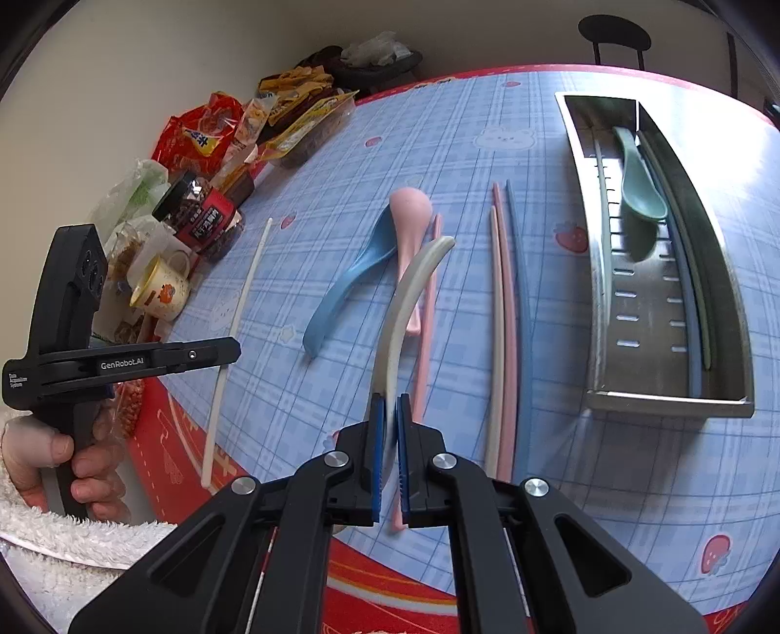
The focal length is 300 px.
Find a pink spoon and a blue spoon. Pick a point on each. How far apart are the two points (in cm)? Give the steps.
Pink spoon: pixel (410, 206), depth ≈ 22.2 cm
Blue spoon: pixel (383, 243), depth ≈ 23.3 cm
Offset in the image plane ≈ 3.5 cm
Depth offset = 23.3 − 22.2 = 1.1 cm
Distance = √(offset in the image plane² + depth offset²) = √(3.5² + 1.1²) = 3.7 cm
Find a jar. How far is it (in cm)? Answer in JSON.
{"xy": [204, 219], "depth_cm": 36.1}
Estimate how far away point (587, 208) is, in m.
0.13
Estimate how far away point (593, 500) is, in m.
0.10
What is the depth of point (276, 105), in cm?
72.5
